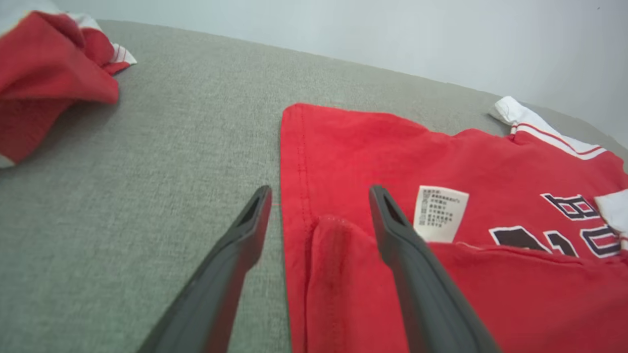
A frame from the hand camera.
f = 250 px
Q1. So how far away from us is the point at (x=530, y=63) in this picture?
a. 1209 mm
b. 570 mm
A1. b

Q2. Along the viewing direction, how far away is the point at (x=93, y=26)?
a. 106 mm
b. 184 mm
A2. b

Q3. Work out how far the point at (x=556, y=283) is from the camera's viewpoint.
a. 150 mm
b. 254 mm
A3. a

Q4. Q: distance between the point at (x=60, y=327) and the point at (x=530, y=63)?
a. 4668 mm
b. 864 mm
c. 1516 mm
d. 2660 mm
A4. b

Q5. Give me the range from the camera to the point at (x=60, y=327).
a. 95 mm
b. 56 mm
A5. a

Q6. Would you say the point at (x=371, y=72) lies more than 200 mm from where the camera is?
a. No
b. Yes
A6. b

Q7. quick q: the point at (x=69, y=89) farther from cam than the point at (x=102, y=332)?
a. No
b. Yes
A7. b

